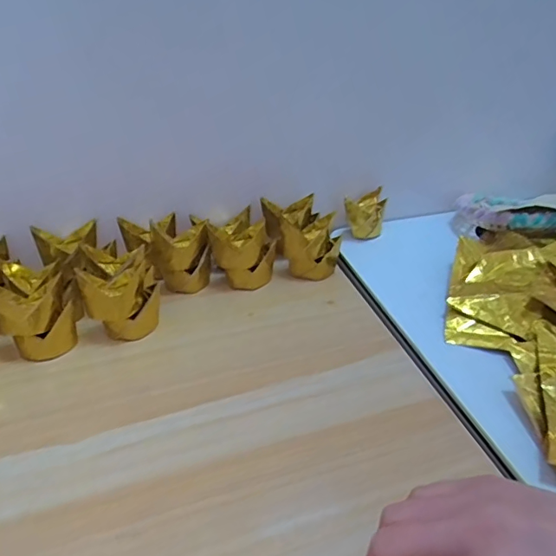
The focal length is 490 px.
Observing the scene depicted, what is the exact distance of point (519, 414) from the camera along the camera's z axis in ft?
1.19

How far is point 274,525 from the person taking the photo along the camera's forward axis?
30.3cm

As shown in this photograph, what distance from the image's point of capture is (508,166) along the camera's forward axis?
729 millimetres

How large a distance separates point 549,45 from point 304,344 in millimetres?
504

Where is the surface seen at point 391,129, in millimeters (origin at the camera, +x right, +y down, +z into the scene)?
(203, -265, 873)

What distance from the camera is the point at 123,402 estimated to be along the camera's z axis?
0.38 m

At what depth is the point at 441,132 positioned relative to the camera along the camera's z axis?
802 millimetres

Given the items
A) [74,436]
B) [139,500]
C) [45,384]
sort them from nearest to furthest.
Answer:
[139,500]
[74,436]
[45,384]

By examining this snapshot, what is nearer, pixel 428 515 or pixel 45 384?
pixel 428 515

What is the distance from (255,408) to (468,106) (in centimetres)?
60.1

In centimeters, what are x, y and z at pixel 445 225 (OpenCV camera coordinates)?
(20.9, -6.5, 61.1)

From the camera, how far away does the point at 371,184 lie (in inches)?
37.63

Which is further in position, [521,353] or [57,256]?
[57,256]

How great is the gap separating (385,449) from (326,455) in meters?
0.04

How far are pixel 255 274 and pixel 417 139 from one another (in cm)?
49.6

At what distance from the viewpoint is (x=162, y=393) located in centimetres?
38.4

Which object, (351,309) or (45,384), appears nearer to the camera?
(45,384)

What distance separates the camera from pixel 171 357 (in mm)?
416

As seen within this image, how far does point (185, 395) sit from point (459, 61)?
0.65 metres

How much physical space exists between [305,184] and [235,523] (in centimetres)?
79.2

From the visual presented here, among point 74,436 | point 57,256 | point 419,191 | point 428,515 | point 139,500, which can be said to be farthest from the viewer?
point 419,191

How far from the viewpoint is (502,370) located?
39.6 centimetres

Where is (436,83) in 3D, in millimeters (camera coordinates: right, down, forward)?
(252, -309, 778)
